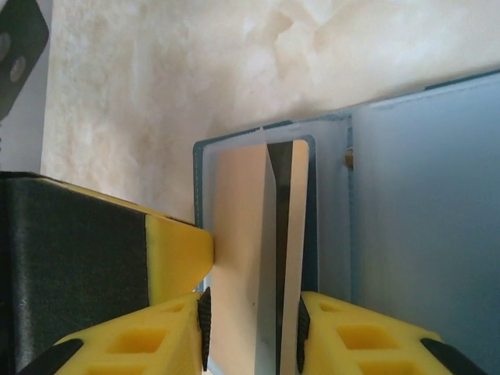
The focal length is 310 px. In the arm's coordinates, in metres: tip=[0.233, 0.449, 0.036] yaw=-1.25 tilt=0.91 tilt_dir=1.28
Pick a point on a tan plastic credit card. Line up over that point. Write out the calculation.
Tan plastic credit card: pixel (238, 234)
Going straight down, the gripper lands at: (266, 302)
Gap right in the picture ≈ -0.017 m
Gap up in the picture ≈ 0.019 m
Picture right, in the arm's axes = (cos(yaw), sin(yaw)) = (cos(-1.25), sin(-1.25)) = (0.315, -0.949)
Picture up, in the arm's axes = (-sin(yaw), cos(yaw)) = (0.949, 0.315)
Move = gap right · picture right + gap up · picture up = -0.017 · (0.315, -0.949) + 0.019 · (0.949, 0.315) = (0.013, 0.022) m
Goal = tip + move = (0.233, 0.449) + (0.013, 0.022) = (0.246, 0.471) m
Distance to move = √(0.013² + 0.022²) = 0.026 m
Lined up before the move (within 0.02 m)? 0.026 ≥ 0.02, so no
